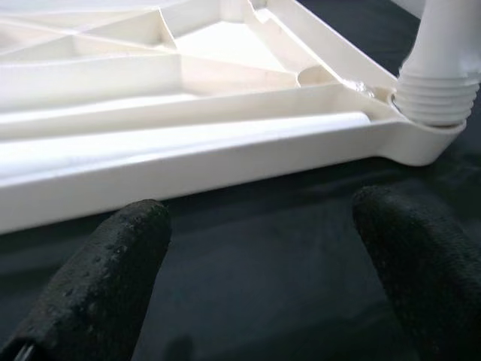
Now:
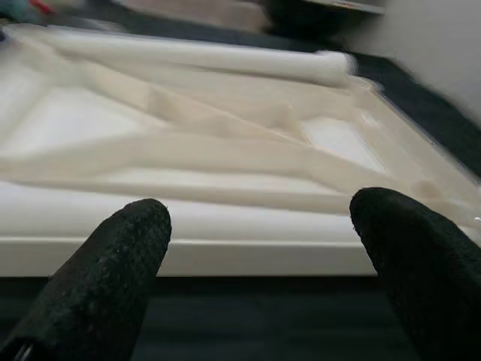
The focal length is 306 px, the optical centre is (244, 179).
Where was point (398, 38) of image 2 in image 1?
out of view
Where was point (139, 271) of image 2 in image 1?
on the gripper
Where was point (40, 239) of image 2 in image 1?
out of view
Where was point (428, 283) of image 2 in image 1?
on the gripper
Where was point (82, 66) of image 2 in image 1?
out of view
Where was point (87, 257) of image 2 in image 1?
on the gripper
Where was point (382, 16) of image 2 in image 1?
out of view
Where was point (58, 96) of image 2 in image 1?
out of view
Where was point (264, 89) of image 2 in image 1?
out of view
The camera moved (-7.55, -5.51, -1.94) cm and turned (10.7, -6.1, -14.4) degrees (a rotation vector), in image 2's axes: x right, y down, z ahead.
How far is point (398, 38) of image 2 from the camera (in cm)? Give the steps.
Same point in image 1: out of view, so can't triangulate
Depth ≈ 80.6 cm
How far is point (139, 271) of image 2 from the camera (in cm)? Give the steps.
Same point in image 1: it moves with the camera, so can't triangulate
Depth ≈ 7.3 cm
